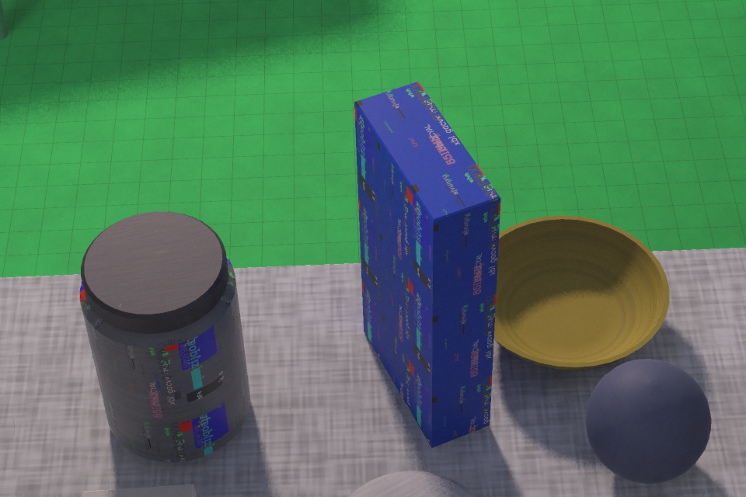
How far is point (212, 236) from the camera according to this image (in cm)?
87.4

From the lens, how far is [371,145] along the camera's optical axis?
0.85 metres

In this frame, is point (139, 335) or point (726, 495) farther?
point (726, 495)

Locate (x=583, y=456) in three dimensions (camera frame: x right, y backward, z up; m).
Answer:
(0.117, -0.928, -0.115)

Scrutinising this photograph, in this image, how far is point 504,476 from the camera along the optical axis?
92.0 cm

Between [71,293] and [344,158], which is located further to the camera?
[344,158]

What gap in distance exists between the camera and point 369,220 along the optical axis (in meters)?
0.90

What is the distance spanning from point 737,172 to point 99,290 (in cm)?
127.7

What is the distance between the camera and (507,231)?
1004 millimetres

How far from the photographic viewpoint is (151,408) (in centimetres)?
88.9

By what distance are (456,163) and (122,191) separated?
1.22 m

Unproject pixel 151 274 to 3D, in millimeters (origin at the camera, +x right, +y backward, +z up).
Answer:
(-113, -857, -13)

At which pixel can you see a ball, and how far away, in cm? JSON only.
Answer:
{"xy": [648, 421], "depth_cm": 86.9}

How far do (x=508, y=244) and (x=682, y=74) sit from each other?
1.16m

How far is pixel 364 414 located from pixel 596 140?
1.14 metres

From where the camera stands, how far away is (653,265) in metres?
0.99

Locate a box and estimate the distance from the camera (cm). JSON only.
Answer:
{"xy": [427, 260], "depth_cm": 82.5}

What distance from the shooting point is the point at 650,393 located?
2.865 ft

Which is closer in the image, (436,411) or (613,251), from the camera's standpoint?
(436,411)
